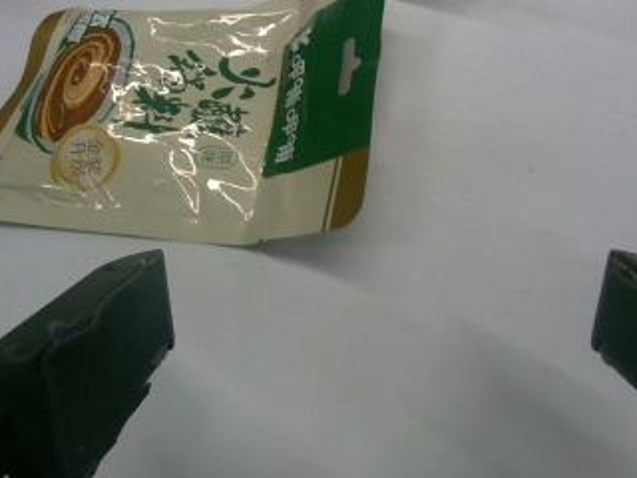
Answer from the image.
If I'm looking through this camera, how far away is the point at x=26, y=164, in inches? Its depth is about 7.1 in.
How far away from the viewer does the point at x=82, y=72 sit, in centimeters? I'd say 18.6 cm.
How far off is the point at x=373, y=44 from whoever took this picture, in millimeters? I'd say 147 mm.
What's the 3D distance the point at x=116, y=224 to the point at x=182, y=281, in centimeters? approx 3.7 cm
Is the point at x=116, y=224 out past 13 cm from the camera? yep
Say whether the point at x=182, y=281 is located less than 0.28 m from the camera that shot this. yep
